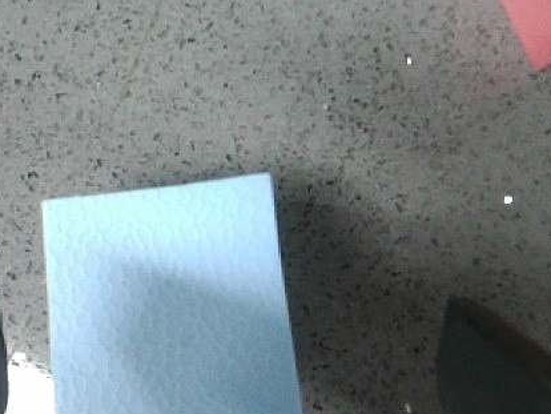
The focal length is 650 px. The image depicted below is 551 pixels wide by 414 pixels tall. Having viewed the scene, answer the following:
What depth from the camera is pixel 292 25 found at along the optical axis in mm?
234

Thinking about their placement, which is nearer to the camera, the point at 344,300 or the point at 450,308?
the point at 450,308

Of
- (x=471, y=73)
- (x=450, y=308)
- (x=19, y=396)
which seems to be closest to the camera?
(x=450, y=308)

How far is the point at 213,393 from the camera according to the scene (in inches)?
6.34

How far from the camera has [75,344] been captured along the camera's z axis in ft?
0.525

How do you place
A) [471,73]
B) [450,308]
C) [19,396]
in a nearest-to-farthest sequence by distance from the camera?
[450,308]
[19,396]
[471,73]

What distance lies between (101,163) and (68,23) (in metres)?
0.053

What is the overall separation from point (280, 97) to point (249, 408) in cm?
11.2

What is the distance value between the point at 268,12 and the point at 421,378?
0.136 metres

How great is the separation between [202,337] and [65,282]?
0.037 meters

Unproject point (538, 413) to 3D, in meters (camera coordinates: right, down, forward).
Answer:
(0.034, 0.027, 0.090)

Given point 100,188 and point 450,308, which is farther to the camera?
point 100,188

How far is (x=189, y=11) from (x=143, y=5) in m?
0.017

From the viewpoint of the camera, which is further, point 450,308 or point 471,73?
point 471,73

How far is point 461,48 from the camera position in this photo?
0.237 metres

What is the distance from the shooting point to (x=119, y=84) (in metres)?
0.228

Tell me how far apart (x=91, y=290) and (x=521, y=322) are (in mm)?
144

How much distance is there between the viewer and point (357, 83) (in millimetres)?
233

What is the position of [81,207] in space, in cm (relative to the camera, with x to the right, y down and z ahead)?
(-4.9, 0.0, 16.3)

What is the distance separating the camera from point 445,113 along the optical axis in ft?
0.769

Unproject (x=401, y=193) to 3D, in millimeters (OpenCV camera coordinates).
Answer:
(43, -5, 230)

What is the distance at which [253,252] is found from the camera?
0.165 metres

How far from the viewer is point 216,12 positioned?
9.17 inches
